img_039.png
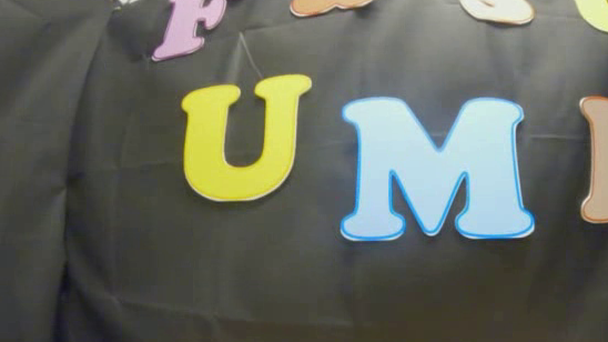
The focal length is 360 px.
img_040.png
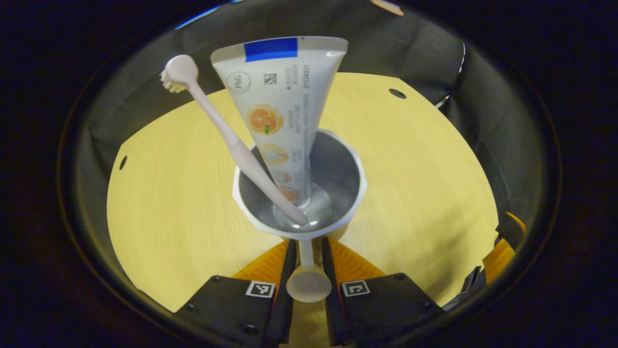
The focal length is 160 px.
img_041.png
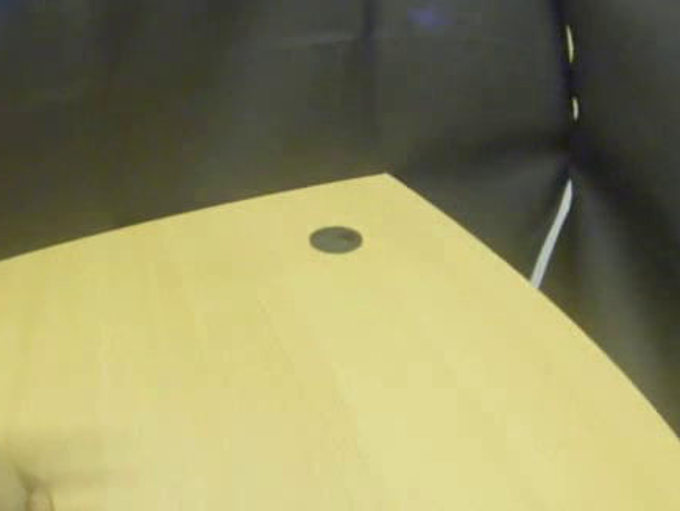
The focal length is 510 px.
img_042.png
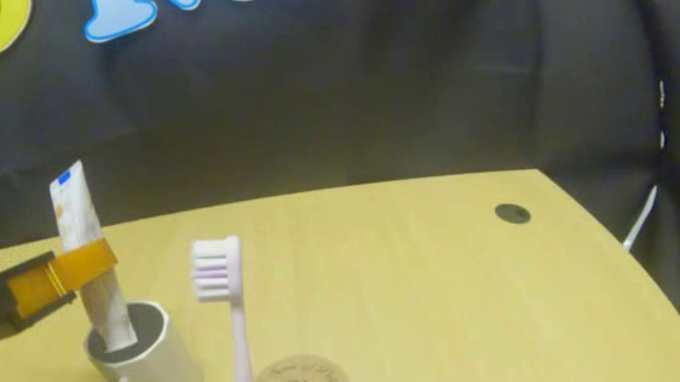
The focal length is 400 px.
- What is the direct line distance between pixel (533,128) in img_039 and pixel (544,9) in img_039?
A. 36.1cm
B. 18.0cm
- A
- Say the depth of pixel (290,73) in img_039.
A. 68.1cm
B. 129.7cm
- A
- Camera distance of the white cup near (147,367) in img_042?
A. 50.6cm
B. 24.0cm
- B
